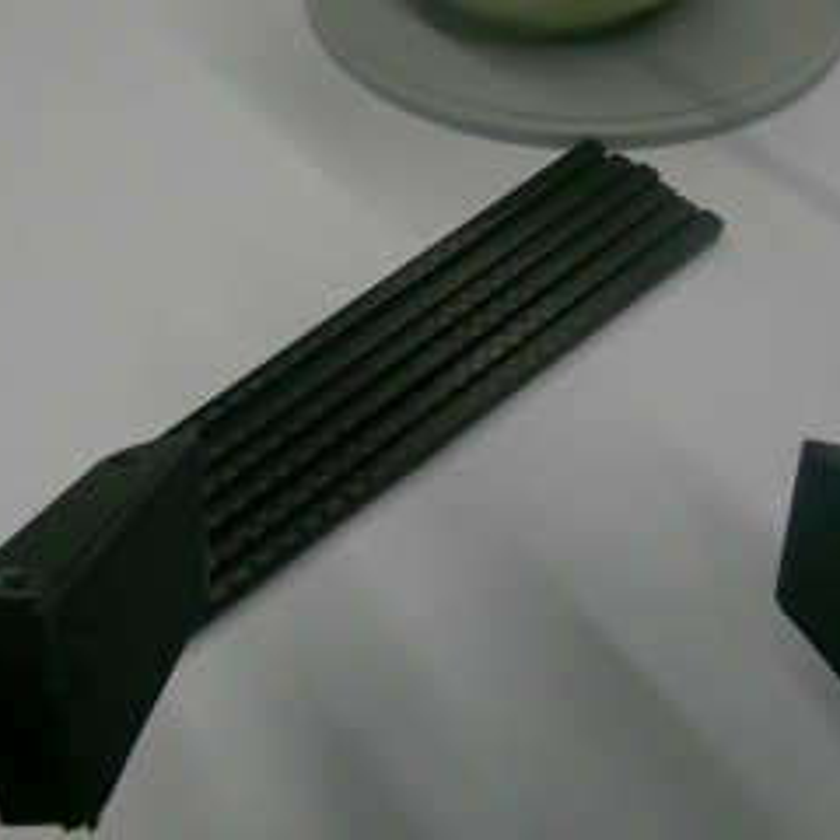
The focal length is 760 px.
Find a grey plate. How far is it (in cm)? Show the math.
Position in the image: (670, 78)
Edges: (351, 73), (824, 73)
Size in pixels = 824 - 351 = 473 px
Real size ~ 12.3 cm
Distance = focal length * real size / size in pixels = 760 * 12.3 / 473 = 19.8 cm
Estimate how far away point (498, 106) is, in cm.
18.9
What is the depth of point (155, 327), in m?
0.16
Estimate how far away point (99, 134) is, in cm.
19.4
